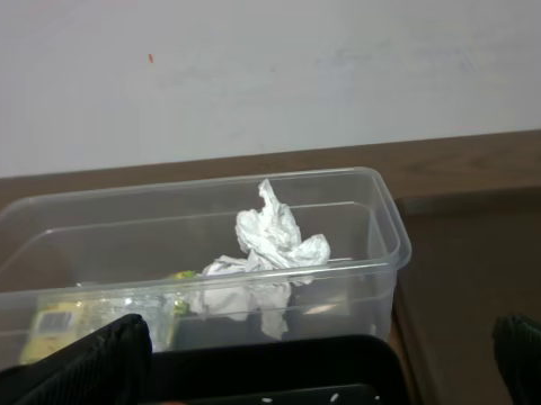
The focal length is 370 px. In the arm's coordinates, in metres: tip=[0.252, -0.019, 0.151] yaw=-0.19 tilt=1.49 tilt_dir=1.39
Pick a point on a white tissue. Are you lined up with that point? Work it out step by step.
White tissue: at (274, 246)
Where the gripper would land if lowered straight down: below the image
Error right in the image ≈ -0.041 m
Error up in the image ≈ 0.167 m
Image right, in the arm's axes = (cos(yaw), sin(yaw)) = (cos(-0.19), sin(-0.19)) = (0.982, -0.189)
Image up, in the arm's axes = (-sin(yaw), cos(yaw)) = (0.189, 0.982)
Move = error right * image right + error up * image up = -0.041 * (0.982, -0.189) + 0.167 * (0.189, 0.982) = (-0.009, 0.172) m
Target = tip + move = (0.252, -0.019) + (-0.009, 0.172) = (0.243, 0.153) m
Length of the move = sqrt((-0.009)^2 + 0.172^2) = 0.172 m
Lined up (within 0.02 m)? 0.172 >= 0.02, so no
